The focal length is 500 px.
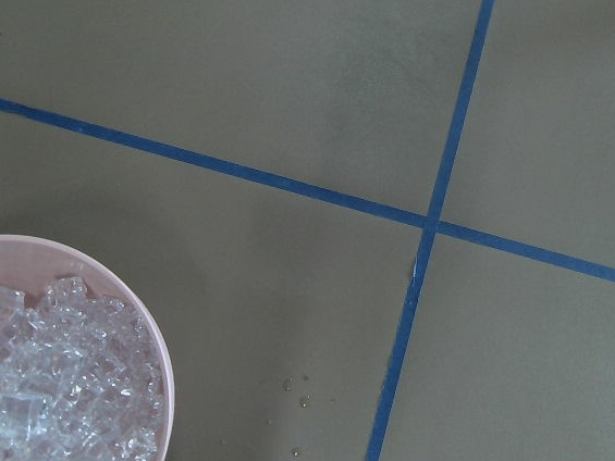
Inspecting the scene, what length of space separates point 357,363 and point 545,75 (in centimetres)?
28.2

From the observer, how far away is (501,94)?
41.3cm

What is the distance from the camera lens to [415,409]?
37.4 cm

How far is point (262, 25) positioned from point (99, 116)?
0.503 feet

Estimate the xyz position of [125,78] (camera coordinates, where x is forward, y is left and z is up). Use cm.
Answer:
(41.5, 14.8, 12.4)

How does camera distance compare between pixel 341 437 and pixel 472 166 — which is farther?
pixel 472 166

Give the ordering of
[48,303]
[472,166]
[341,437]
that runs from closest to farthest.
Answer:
[48,303], [341,437], [472,166]

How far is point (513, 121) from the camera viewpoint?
0.409 metres

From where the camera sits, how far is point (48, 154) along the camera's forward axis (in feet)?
1.328

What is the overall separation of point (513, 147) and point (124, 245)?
12.55 inches

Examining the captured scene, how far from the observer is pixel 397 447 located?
0.370 metres

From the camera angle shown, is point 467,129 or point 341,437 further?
point 467,129

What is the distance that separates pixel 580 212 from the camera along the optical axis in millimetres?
397

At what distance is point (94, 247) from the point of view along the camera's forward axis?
0.393 meters

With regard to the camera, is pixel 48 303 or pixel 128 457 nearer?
pixel 128 457

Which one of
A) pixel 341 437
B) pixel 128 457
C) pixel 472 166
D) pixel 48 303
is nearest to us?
pixel 128 457

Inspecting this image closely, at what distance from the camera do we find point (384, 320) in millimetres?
384

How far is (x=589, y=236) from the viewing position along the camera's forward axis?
1.293 ft

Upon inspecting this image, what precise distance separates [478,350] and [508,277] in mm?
62

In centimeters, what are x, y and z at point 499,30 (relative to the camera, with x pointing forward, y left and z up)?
(42.2, -16.1, 16.8)

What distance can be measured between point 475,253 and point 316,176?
0.139m

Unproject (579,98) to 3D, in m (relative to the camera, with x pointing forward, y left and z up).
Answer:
(0.412, -0.225, 0.109)

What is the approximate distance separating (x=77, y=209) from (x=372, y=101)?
25.0 cm
